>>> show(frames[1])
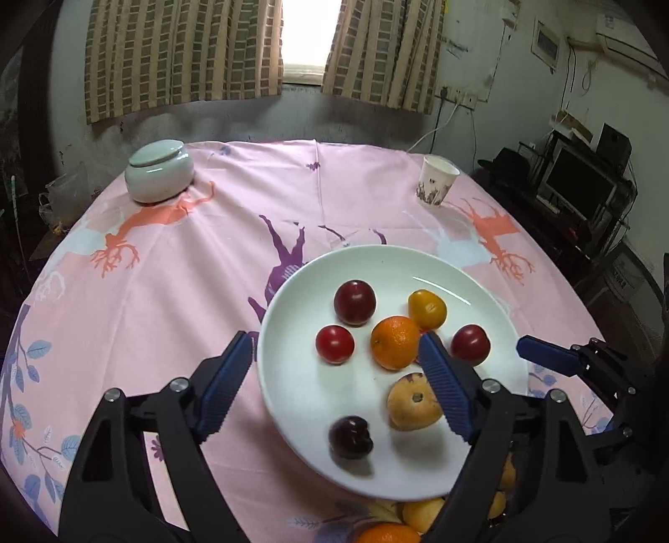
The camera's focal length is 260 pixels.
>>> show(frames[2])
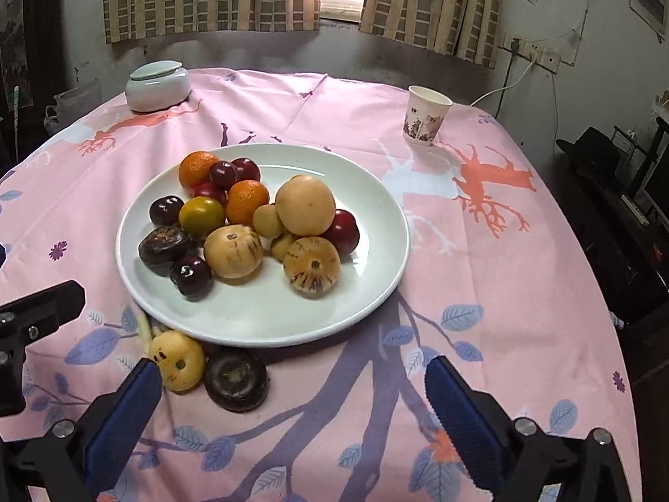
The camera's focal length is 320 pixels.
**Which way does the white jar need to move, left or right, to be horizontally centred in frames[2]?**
Right.

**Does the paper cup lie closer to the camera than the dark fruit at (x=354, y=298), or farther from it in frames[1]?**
Farther.

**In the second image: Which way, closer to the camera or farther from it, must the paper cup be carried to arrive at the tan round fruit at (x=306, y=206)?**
Closer.

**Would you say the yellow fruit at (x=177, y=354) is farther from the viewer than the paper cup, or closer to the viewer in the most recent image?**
Closer.

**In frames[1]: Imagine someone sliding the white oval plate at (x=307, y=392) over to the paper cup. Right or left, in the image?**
Right.

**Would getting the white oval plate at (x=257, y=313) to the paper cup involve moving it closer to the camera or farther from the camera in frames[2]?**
Farther.

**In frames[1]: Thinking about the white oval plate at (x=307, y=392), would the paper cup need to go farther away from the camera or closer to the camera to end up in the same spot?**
Closer.

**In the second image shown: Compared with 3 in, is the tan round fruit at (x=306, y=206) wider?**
No.

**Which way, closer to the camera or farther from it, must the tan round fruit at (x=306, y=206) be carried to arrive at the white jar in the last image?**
Farther.

